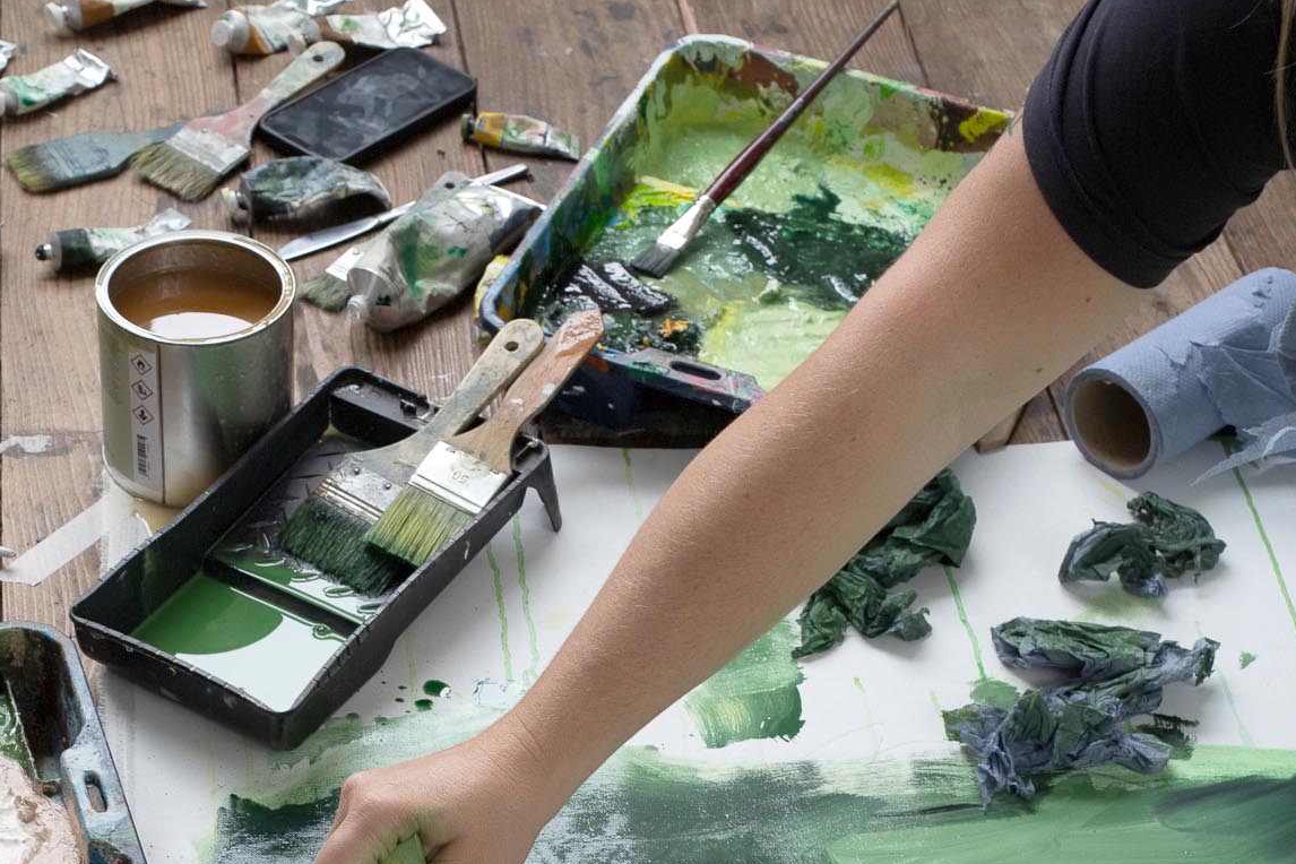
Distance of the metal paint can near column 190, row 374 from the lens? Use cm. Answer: 133 cm
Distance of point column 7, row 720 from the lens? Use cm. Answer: 126 cm
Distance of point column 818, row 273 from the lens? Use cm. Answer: 156 cm
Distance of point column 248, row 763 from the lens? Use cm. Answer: 130 cm
